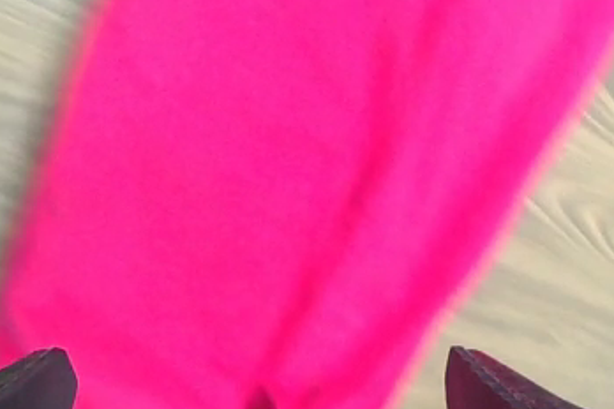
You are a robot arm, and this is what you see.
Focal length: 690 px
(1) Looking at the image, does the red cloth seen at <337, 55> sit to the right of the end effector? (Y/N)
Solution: Y.
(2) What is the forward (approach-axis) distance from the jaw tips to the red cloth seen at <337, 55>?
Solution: Around 6.1 inches.
